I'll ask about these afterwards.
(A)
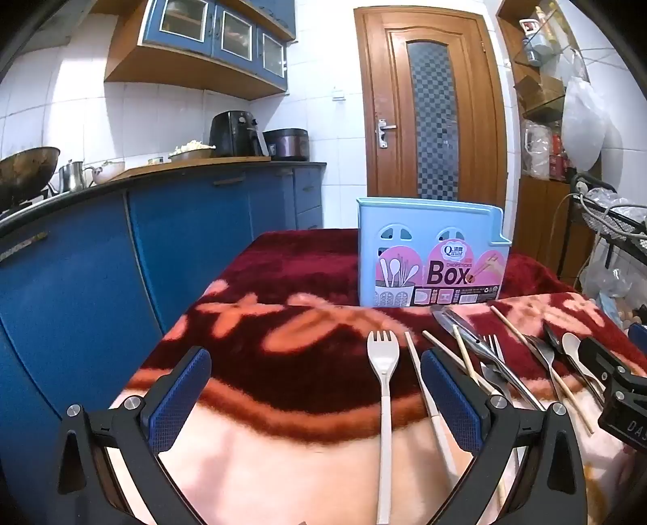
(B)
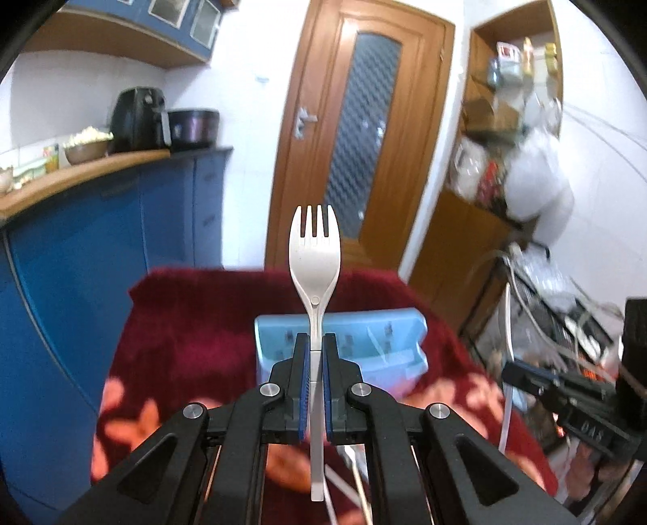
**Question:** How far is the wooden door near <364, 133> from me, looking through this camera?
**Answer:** 46.9in.

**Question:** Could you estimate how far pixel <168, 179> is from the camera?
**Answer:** 28.5in.

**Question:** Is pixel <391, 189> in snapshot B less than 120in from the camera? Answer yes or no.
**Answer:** Yes.

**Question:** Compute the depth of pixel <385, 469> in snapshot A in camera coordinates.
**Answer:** 3.9in.

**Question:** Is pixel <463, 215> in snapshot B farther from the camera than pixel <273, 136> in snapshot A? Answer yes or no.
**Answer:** No.

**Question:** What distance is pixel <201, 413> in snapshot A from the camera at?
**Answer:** 5.5in.

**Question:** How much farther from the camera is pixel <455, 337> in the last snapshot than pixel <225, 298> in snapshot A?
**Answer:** 4.5in.

